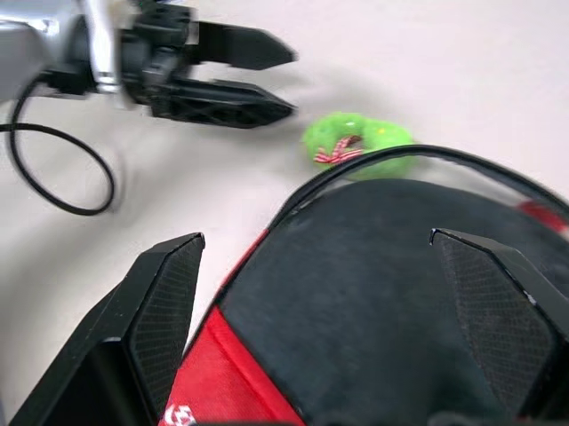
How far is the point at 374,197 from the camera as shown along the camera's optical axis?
0.203 metres

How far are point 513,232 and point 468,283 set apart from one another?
0.389 ft

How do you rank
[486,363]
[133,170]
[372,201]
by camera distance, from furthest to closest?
[133,170], [372,201], [486,363]

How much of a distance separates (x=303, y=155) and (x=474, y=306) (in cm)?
19.4

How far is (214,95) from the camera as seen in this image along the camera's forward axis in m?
0.222

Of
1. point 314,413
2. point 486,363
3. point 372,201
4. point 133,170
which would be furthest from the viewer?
point 133,170

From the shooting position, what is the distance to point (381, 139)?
23.7cm

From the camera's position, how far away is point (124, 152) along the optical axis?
0.299 meters

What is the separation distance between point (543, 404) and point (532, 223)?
0.150 m

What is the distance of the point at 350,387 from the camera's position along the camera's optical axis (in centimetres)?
15.1

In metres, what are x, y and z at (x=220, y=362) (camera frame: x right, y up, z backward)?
(-0.028, -0.069, -0.161)

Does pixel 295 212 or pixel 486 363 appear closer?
pixel 486 363

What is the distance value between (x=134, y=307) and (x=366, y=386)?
12.2 centimetres

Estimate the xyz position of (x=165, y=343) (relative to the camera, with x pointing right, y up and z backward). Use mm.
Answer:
(-24, -28, -74)

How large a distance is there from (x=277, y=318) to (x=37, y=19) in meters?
0.217

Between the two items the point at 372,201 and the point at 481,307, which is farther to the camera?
the point at 372,201

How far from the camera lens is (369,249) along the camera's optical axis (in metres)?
0.190

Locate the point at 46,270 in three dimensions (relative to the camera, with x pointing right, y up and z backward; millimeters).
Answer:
(-167, -41, -249)

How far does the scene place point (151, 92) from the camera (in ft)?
0.706

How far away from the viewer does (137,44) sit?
0.208 metres

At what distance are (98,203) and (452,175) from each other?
26.1 centimetres

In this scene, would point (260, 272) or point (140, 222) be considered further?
point (140, 222)

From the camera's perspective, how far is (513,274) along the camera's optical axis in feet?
0.233
